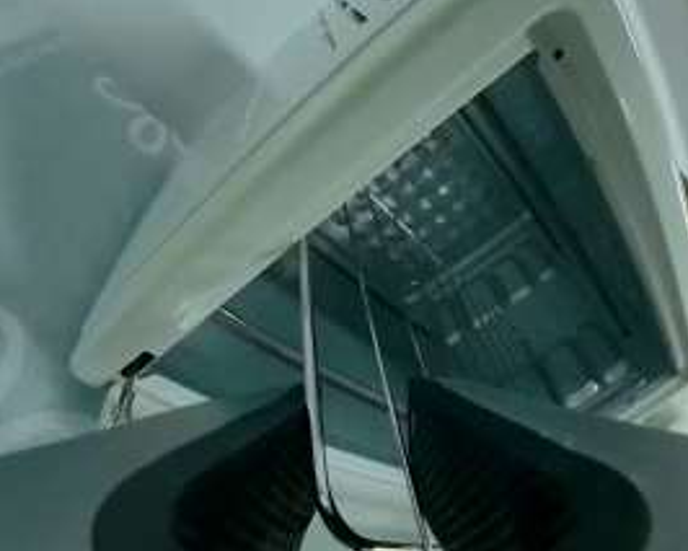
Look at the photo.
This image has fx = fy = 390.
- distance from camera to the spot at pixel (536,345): 36.4 cm
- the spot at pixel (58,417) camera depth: 16.5 cm
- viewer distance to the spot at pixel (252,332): 27.1 cm
